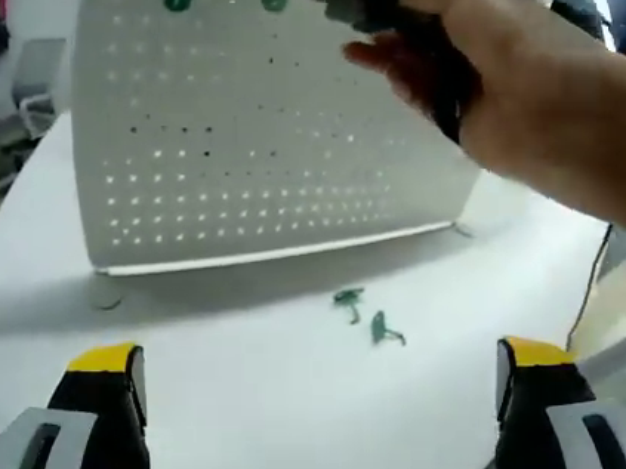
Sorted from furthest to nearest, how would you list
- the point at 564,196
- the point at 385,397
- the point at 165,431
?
1. the point at 385,397
2. the point at 165,431
3. the point at 564,196

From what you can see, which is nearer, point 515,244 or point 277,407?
point 277,407

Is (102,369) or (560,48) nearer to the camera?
(560,48)

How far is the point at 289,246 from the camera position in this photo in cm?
44.7

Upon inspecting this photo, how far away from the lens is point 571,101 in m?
0.06

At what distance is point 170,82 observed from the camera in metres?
0.24

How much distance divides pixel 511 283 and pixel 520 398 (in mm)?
551

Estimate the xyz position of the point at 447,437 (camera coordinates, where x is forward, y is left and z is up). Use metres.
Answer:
(0.250, -0.133, -0.210)

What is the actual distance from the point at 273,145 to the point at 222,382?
253 mm

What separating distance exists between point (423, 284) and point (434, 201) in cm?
19.3

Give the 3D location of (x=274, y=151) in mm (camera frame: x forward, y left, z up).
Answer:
(344, 44, 93)

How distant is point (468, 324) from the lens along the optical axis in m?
0.40

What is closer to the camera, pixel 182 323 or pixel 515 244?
pixel 182 323

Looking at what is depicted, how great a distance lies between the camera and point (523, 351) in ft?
0.28

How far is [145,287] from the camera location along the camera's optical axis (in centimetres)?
33.0

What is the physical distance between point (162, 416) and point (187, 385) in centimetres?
4.2

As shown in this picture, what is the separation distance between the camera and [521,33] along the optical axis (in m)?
0.07

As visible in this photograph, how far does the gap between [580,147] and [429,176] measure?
492 millimetres

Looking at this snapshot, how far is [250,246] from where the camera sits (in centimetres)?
41.0

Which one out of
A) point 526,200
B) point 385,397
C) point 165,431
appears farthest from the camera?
point 526,200

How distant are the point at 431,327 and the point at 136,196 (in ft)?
1.27

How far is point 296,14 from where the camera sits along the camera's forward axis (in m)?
0.26

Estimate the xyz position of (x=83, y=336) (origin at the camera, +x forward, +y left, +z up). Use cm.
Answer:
(24.7, 23.2, -11.1)
